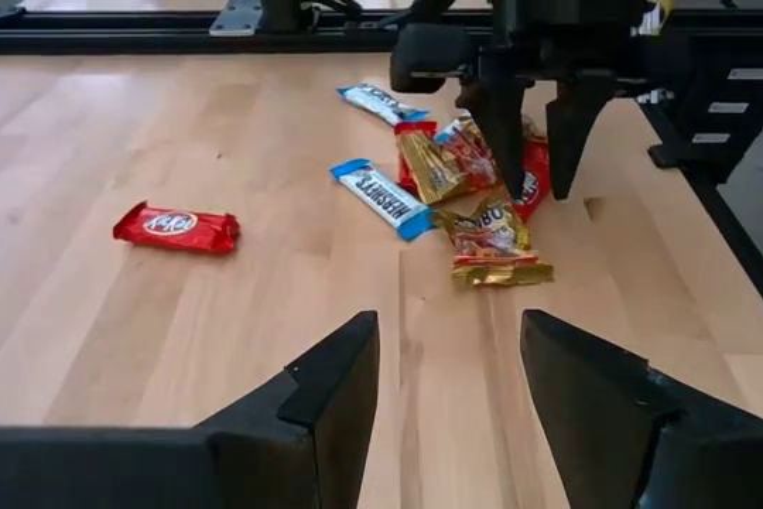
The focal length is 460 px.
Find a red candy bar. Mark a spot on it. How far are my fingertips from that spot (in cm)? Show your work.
Where the fingertips would meet: at (448, 338), depth ≈ 11.0 cm
Red candy bar: at (168, 228), depth ≈ 31.3 cm
Forward = object depth - fingertip depth = 31.3 - 11.0 = 20.3 cm
Right of the fingertips ≈ -17.3 cm
Down from the fingertips ≈ -4.0 cm
Distance = √(forward² + right² + down²) = √(20.3² + (-17.3)² + (-4.0)²) = 27.0 cm
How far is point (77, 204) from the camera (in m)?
0.349
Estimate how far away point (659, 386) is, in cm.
6.8
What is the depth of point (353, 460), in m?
0.083
